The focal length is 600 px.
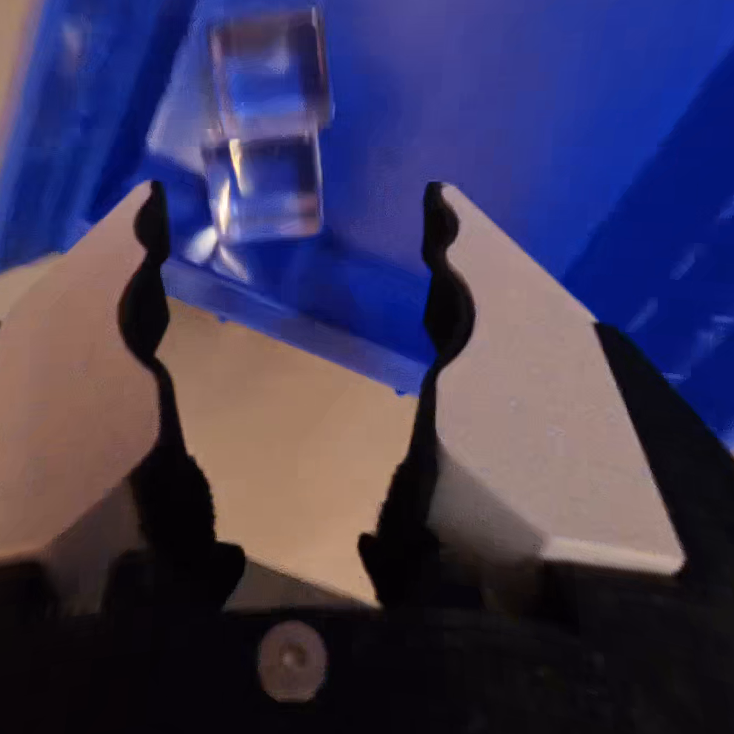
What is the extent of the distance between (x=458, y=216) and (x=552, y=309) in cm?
2.9

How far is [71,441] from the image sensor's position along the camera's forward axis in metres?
0.073

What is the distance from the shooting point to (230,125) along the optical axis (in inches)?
7.23

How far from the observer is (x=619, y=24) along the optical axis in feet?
0.677

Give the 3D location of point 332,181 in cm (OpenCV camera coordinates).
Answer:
(-1.4, -7.8, 23.3)

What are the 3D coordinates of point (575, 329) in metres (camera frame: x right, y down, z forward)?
(0.031, -0.007, 0.094)

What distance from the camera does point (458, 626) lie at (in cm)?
5.8

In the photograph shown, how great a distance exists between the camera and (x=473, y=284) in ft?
0.330

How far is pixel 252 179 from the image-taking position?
202 millimetres

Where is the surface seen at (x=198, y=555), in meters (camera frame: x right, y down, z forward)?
(-0.088, 0.090, 0.323)

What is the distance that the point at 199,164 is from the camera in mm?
226

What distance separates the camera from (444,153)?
0.755 feet

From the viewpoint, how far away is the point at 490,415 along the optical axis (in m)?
0.081
